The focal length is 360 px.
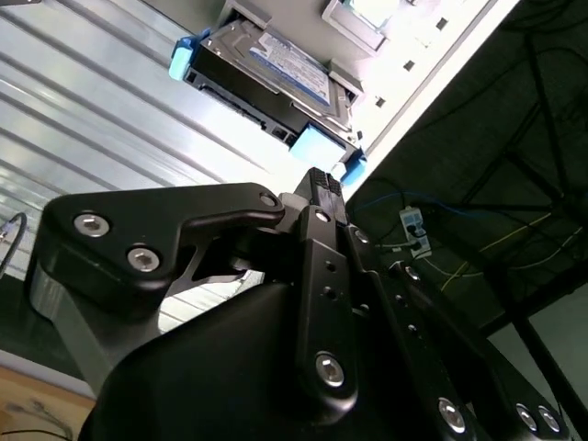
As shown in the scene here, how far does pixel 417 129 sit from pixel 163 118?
3.336ft

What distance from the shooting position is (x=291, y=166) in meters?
0.385

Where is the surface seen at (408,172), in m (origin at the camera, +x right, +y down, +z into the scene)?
(0.410, -0.165, 1.286)

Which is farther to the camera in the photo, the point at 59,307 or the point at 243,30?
the point at 243,30

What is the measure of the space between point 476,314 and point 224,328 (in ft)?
5.980

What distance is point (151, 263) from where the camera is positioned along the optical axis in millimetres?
73

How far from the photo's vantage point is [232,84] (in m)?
0.189

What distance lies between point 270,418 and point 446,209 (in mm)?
1411

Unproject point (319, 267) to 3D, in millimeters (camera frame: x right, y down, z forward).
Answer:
(7, 12, 91)

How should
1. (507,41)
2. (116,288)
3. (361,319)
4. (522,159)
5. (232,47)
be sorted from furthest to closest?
(522,159) → (507,41) → (232,47) → (361,319) → (116,288)

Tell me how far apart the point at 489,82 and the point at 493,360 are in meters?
1.240

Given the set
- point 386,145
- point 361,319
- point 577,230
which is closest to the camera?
point 361,319

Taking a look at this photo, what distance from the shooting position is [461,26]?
305 millimetres

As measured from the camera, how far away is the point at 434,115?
117.2cm

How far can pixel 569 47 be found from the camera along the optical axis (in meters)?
1.047

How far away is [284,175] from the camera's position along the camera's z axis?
391 mm

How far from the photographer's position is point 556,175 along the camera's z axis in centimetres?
124.6

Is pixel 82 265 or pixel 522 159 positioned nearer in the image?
pixel 82 265

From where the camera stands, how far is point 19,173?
40.5cm

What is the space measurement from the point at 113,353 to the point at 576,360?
165.7cm

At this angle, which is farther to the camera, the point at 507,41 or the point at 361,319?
the point at 507,41

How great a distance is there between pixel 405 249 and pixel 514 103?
0.630 m

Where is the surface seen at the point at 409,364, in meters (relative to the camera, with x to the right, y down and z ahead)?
(0.024, 0.030, 0.074)
